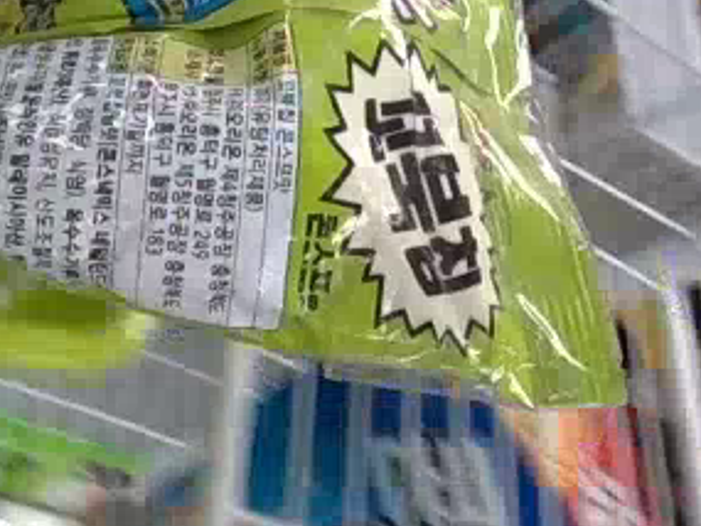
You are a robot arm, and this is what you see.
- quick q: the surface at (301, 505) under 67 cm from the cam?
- yes
